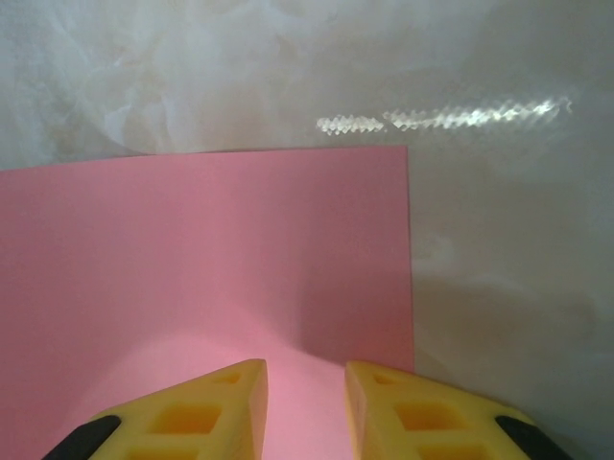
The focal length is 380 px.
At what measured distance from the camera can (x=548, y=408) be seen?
0.212ft

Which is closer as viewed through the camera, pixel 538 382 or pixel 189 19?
pixel 538 382

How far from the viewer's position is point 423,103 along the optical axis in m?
0.06

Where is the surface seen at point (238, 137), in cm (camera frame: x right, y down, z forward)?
(-1.6, -2.3, 9.0)

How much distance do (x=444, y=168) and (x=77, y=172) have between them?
0.13 meters

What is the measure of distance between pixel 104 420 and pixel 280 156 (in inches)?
2.33

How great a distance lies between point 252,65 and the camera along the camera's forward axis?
3.16 inches

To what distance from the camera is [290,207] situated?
0.09m

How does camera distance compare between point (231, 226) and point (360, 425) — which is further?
point (231, 226)

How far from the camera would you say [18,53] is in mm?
151

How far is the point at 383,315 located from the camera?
0.260 feet

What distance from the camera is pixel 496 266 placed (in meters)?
0.06

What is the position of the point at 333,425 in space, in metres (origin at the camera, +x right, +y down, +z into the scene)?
(0.007, 0.050, 0.098)

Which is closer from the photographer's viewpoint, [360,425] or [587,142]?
[587,142]

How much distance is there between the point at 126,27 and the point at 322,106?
0.223 ft

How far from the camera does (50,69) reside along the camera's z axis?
5.46 inches

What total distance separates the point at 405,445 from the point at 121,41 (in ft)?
0.39

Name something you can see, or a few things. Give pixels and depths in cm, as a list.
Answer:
- paper [193,241]: 10.9 cm
